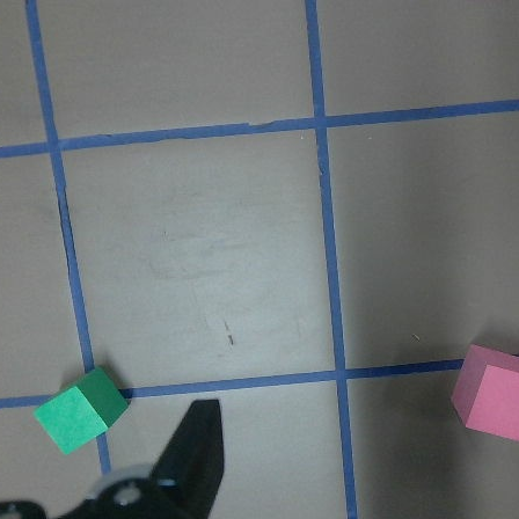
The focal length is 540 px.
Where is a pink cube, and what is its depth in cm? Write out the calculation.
Pixel: (502, 390)
Edges: (488, 432), (513, 356)
Apparent size = sqrt((513 - 488)^2 + (432 - 356)^2) = 80 px
Physical size ≈ 7.4 cm
Depth = focal length * physical size / apparent size = 540 * 7.4 / 80 = 50.0 cm
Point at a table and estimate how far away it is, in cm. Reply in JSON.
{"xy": [197, 232], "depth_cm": 50.1}
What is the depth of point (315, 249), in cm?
50.3
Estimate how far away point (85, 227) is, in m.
0.50
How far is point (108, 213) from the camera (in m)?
0.50
